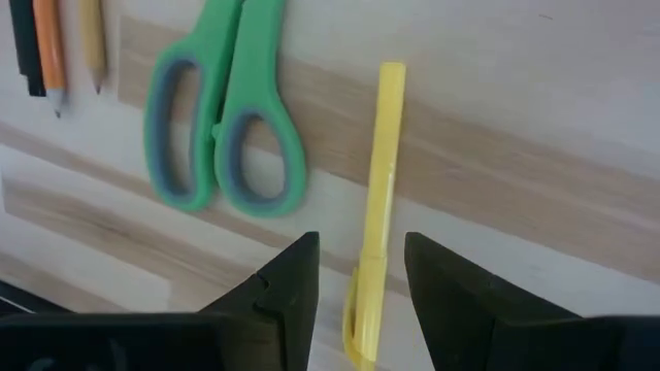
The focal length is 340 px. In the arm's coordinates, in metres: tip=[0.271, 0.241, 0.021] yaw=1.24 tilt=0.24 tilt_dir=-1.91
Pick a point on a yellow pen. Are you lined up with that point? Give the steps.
Yellow pen: at (381, 186)
Going straight down, the gripper lands at: (374, 207)
Error right in the image ~ 0.003 m
Error up in the image ~ 0.010 m
Image right, in the arm's axes = (cos(yaw), sin(yaw)) = (cos(1.24), sin(1.24)) = (0.325, 0.946)
Image up, in the arm's axes = (-sin(yaw), cos(yaw)) = (-0.946, 0.325)
Move = error right * image right + error up * image up = 0.003 * (0.325, 0.946) + 0.010 * (-0.946, 0.325) = (-0.008, 0.006) m
Target = tip + move = (0.271, 0.241) + (-0.008, 0.006) = (0.263, 0.247) m
Distance to move = sqrt((-0.008)**2 + 0.006**2) = 0.010 m
Lined up (within 0.02 m)? 0.010 < 0.02, so yes
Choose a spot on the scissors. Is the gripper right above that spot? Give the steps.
Scissors: at (223, 123)
Going straight down, the gripper lands at: (374, 207)
Error right in the image ~ -0.062 m
Error up in the image ~ 0.033 m
Image right, in the arm's axes = (cos(yaw), sin(yaw)) = (cos(1.24), sin(1.24)) = (0.325, 0.946)
Image up, in the arm's axes = (-sin(yaw), cos(yaw)) = (-0.946, 0.325)
Move = error right * image right + error up * image up = -0.062 * (0.325, 0.946) + 0.033 * (-0.946, 0.325) = (-0.051, -0.048) m
Target = tip + move = (0.271, 0.241) + (-0.051, -0.048) = (0.220, 0.193) m
Distance to move = sqrt((-0.051)**2 + (-0.048)**2) = 0.070 m
Lined up (within 0.02 m)? 0.070 >= 0.02, so no
